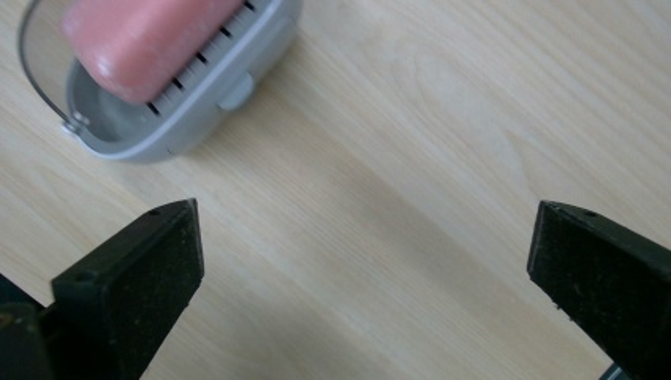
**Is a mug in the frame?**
No

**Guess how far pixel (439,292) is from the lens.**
20.7 cm

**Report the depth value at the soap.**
14.2 cm

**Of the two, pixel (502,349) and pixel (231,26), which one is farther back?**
Pixel (502,349)

